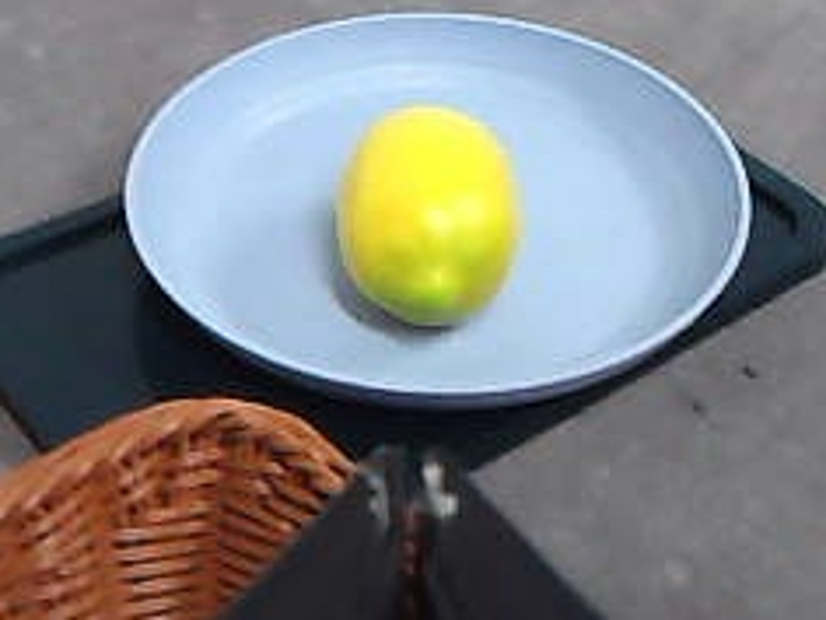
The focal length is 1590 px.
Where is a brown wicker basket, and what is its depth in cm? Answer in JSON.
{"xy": [54, 569], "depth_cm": 36.8}
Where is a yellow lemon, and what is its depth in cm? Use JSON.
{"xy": [428, 215], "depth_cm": 46.3}
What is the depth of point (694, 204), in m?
0.534
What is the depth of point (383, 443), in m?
0.460
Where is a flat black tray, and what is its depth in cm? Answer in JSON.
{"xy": [19, 327], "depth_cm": 49.5}
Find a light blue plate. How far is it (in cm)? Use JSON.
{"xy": [649, 148], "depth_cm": 56.1}
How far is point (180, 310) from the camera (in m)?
0.475
